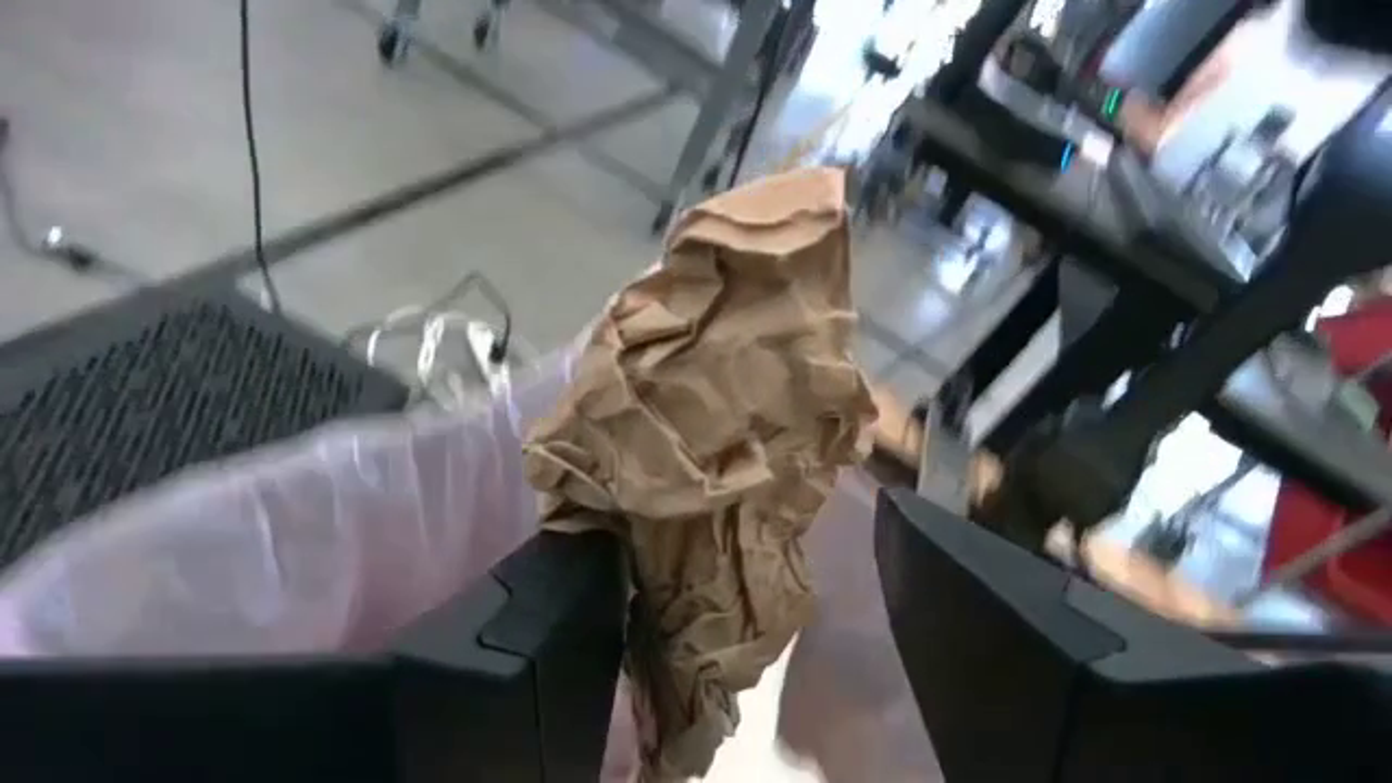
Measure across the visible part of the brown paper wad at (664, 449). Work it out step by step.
Physical span ~ 3.6 cm
Endpoints: (555, 409), (820, 506)
Span in the image = sqrt((820 - 555)**2 + (506 - 409)**2) = 282 px
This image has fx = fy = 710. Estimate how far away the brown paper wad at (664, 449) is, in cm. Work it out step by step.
Distance = focal length * physical span / span in the image = 710 * 3.6 / 282 = 9.1 cm
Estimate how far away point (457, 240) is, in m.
1.958
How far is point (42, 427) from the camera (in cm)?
56.1
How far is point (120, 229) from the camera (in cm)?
149.2
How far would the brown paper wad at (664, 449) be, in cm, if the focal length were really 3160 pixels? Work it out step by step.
Distance = focal length * physical span / span in the image = 3160 * 3.6 / 282 = 40.3 cm
